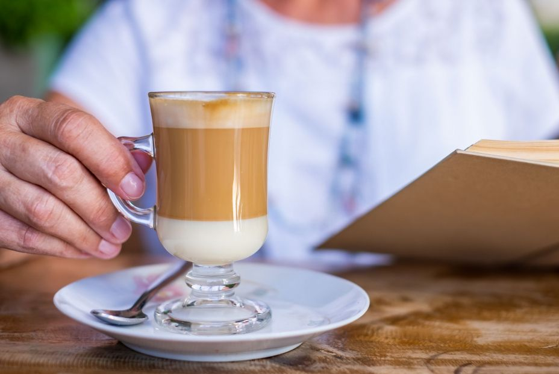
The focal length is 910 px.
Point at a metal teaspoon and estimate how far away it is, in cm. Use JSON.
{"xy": [143, 299], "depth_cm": 55.8}
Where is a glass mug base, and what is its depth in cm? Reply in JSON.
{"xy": [212, 305], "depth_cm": 54.0}
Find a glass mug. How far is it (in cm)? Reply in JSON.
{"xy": [208, 202], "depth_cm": 53.2}
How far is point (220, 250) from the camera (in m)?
0.529
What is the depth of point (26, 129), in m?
0.552
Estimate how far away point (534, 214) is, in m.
0.585
